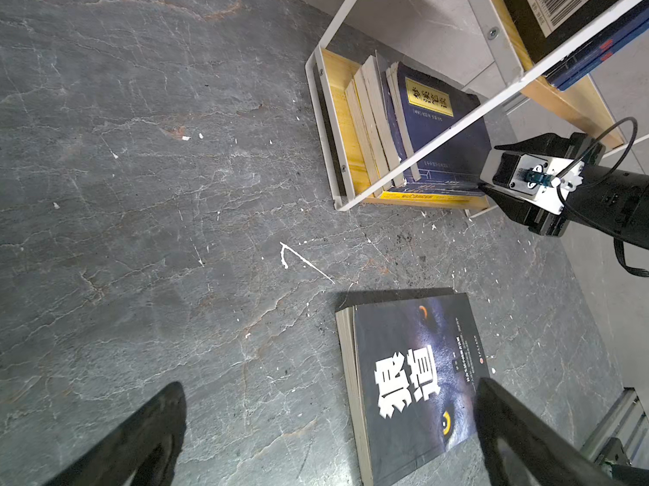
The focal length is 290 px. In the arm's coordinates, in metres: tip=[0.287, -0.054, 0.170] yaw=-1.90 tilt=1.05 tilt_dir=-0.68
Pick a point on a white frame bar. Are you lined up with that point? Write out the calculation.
White frame bar: at (535, 69)
Spot straight below the gripper: (222, 400)
Error right in the image ≈ 0.111 m
Error up in the image ≈ 0.169 m
Image right, in the arm's axes = (cos(yaw), sin(yaw)) = (cos(-1.90), sin(-1.90)) = (-0.323, -0.946)
Image up, in the arm's axes = (-sin(yaw), cos(yaw)) = (0.946, -0.323)
Move = error right × image right + error up × image up = 0.111 × (-0.323, -0.946) + 0.169 × (0.946, -0.323) = (0.124, -0.160) m
Goal = tip + move = (0.287, -0.054) + (0.124, -0.160) = (0.411, -0.214) m
Length of the move = √(0.124² + (-0.160)²) = 0.202 m
Lined up (within 0.02 m)? 0.202 ≥ 0.02, so no
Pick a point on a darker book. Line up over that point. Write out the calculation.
Darker book: at (411, 346)
Spot straight below the gripper: (222, 400)
Error right in the image ≈ 0.182 m
Error up in the image ≈ 0.048 m
Image right, in the arm's axes = (cos(yaw), sin(yaw)) = (cos(-1.90), sin(-1.90)) = (-0.323, -0.946)
Image up, in the arm's axes = (-sin(yaw), cos(yaw)) = (0.946, -0.323)
Move = error right × image right + error up × image up = 0.182 × (-0.323, -0.946) + 0.048 × (0.946, -0.323) = (-0.013, -0.188) m
Goal = tip + move = (0.287, -0.054) + (-0.013, -0.188) = (0.274, -0.242) m
Length of the move = √((-0.013)² + (-0.188)²) = 0.188 m
Already lined up (within 0.02 m)? 0.188 ≥ 0.02, so no
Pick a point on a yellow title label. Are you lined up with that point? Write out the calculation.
Yellow title label: at (428, 98)
Spot straight below the gripper: (222, 400)
Error right in the image ≈ 0.162 m
Error up in the image ≈ 0.293 m
Image right, in the arm's axes = (cos(yaw), sin(yaw)) = (cos(-1.90), sin(-1.90)) = (-0.323, -0.946)
Image up, in the arm's axes = (-sin(yaw), cos(yaw)) = (0.946, -0.323)
Move = error right × image right + error up × image up = 0.162 × (-0.323, -0.946) + 0.293 × (0.946, -0.323) = (0.225, -0.248) m
Goal = tip + move = (0.287, -0.054) + (0.225, -0.248) = (0.512, -0.302) m
Length of the move = √(0.225² + (-0.248)²) = 0.335 m
Lined up (within 0.02 m)? 0.335 ≥ 0.02, so no
